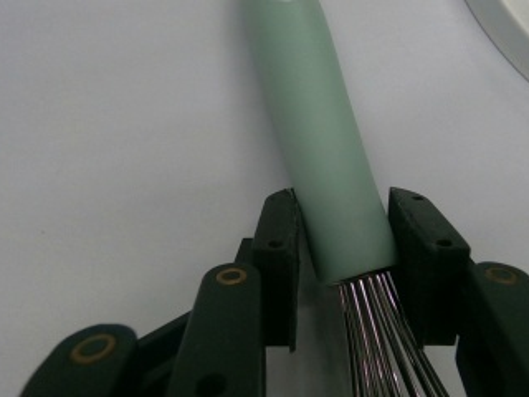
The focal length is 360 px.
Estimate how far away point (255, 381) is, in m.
0.048
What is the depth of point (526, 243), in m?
0.120
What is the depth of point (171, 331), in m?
0.066
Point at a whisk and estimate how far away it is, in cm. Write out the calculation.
Position in the image: (347, 230)
Endpoints: (303, 210), (376, 187)
Apparent size = √((376 − 303)² + (210 − 187)²) = 77 px
Real size ≈ 1.9 cm
Distance from the camera = focal length × real size / apparent size = 360 × 1.9 / 77 = 8.9 cm
